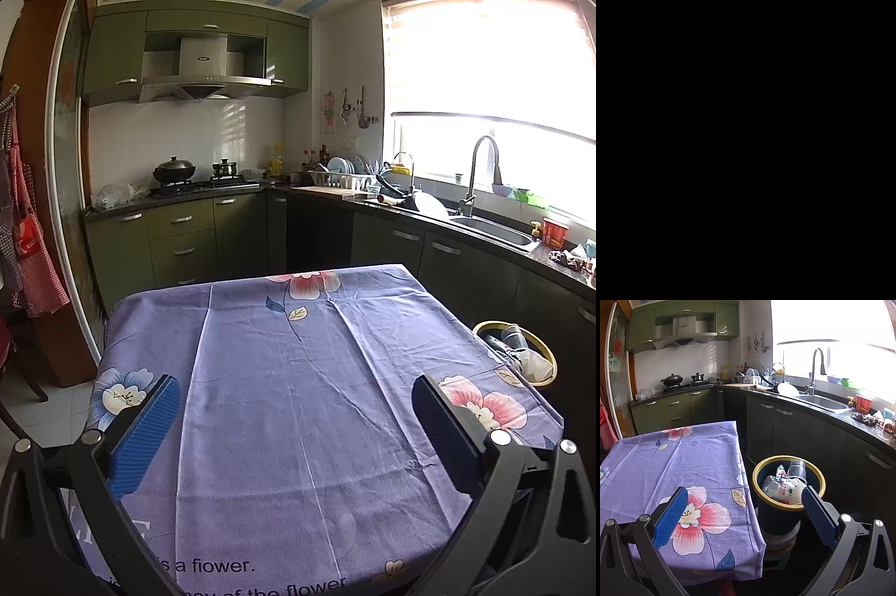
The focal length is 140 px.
The camera sees the sink @ 821,402 at a depth of 97 centimeters.
The depth of the black counter @ 858,423 is 51 centimeters.
From the camera's viewpoint, the closer of the spot at 653,496 and the spot at 622,455 is the spot at 653,496.
